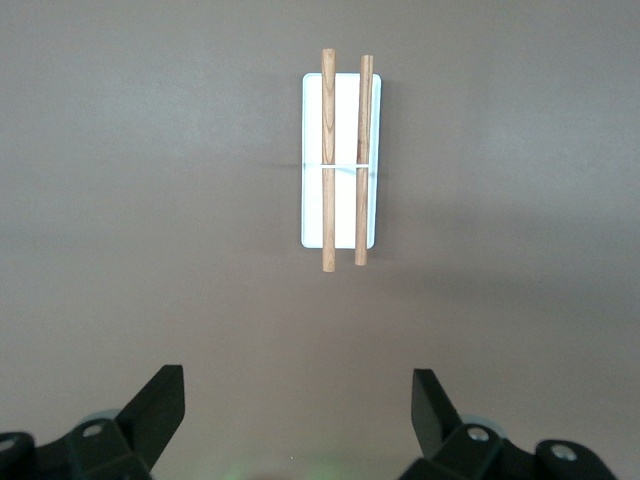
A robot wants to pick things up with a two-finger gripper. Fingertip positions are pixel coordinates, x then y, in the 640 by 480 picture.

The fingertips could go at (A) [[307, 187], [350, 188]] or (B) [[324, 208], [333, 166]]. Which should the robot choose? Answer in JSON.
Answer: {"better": "A", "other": "too_narrow"}

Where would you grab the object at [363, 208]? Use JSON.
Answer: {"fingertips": [[311, 165], [377, 166]]}

